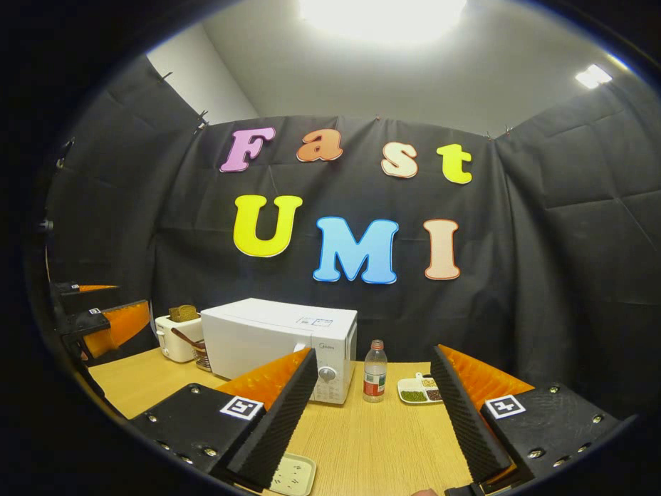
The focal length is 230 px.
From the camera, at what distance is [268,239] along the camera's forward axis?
3.384 ft

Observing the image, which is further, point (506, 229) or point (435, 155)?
point (435, 155)

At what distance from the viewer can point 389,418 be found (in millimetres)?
396

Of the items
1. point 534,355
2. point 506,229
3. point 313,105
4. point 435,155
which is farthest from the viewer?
point 313,105

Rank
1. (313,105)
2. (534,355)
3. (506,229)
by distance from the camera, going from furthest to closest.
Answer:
(313,105)
(506,229)
(534,355)

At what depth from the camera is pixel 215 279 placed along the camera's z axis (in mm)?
1027

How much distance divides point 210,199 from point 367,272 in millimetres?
929

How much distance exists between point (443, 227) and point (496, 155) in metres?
0.592

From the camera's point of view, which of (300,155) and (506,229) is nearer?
(506,229)

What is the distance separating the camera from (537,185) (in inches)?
23.92

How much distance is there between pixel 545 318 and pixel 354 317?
0.703 meters

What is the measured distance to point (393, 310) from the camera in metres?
0.906

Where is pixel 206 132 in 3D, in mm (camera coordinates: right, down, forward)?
(-920, -902, 1247)

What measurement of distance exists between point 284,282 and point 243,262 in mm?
229

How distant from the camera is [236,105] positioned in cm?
194.6

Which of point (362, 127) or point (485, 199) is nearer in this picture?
point (485, 199)

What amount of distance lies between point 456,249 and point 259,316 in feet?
2.794

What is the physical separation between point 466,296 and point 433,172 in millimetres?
703

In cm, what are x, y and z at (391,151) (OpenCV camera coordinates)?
(29.5, -57.5, 106.2)

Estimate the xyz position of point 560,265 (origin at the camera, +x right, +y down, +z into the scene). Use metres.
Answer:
(0.783, 0.061, 0.488)

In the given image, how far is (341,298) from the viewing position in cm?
94.9

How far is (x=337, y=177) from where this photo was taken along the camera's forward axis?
1.058m

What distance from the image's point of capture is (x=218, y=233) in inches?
41.74
